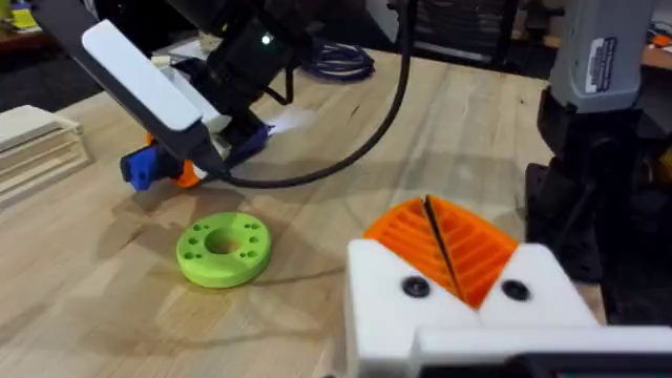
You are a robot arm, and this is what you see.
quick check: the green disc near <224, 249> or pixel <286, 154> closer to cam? The green disc near <224, 249>
